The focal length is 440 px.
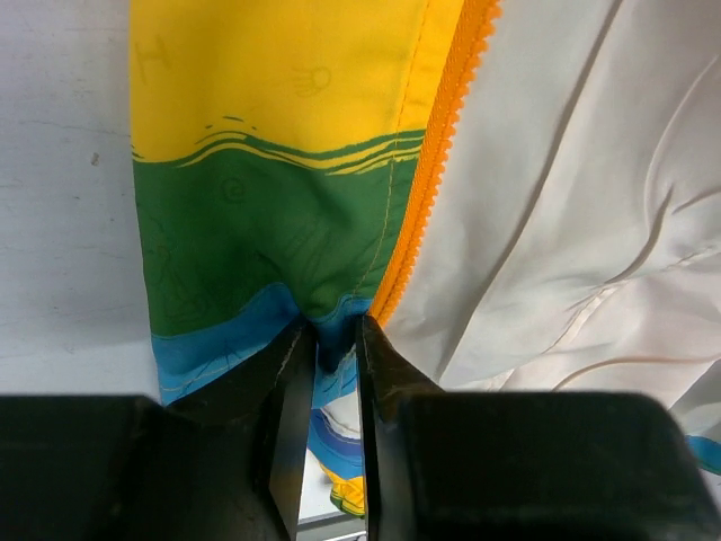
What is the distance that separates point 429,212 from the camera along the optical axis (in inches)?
5.17

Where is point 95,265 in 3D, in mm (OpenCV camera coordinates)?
(-72, -3, 123)

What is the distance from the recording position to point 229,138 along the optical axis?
9.7cm

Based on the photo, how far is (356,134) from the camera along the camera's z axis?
0.331 ft

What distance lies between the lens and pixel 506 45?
11.0cm

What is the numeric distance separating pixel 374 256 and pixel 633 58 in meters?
0.091

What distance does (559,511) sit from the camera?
0.097ft

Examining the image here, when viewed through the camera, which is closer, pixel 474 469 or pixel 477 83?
pixel 474 469

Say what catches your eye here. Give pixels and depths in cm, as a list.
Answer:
- blue hem (214, 349): 12.8 cm

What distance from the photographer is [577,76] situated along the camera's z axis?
12.1cm

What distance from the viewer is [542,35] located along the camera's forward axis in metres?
0.112

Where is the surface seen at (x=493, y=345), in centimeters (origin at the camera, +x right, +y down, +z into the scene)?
(5.3, 2.6, 16.5)

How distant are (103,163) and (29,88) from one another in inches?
0.79

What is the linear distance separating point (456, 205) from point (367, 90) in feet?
0.167

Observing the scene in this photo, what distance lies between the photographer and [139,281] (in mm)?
130

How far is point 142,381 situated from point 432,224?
0.376 feet

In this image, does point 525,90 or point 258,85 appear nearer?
point 258,85

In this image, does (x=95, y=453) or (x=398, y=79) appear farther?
(x=398, y=79)
